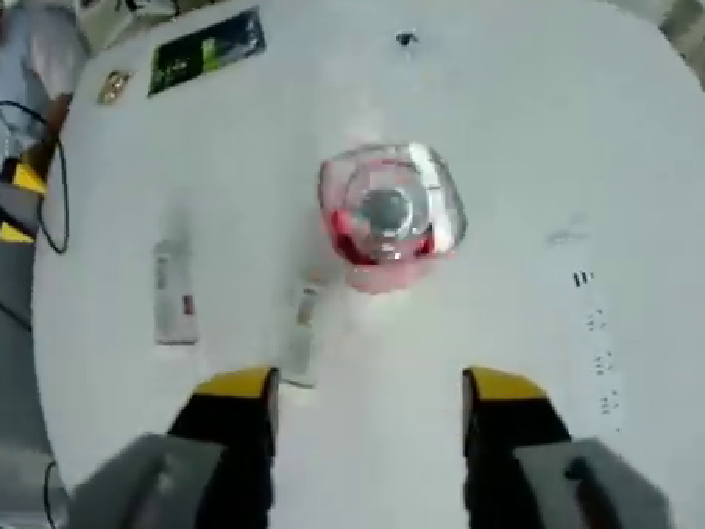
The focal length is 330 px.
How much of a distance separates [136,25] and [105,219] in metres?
2.169

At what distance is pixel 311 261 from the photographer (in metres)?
0.252

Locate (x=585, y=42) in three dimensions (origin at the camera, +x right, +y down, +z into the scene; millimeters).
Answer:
(346, -316, 306)

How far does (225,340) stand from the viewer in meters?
0.240

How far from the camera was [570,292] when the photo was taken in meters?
0.236

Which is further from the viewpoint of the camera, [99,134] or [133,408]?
[99,134]

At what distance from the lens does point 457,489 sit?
0.677ft

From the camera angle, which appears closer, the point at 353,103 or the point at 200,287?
the point at 200,287

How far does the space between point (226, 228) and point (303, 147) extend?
9.8 cm

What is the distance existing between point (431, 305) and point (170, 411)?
234 millimetres

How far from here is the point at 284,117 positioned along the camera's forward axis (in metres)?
0.283

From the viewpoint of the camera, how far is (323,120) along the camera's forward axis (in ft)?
0.920

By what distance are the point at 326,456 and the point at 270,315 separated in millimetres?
118

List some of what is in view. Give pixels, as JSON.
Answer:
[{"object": "upright red-capped bottle", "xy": [387, 222]}]

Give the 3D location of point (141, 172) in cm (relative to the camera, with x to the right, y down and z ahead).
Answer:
(-22.1, -8.8, 27.8)

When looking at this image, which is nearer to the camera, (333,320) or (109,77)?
(333,320)

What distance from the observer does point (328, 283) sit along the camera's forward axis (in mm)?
247

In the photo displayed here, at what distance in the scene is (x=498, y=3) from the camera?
12.72 inches
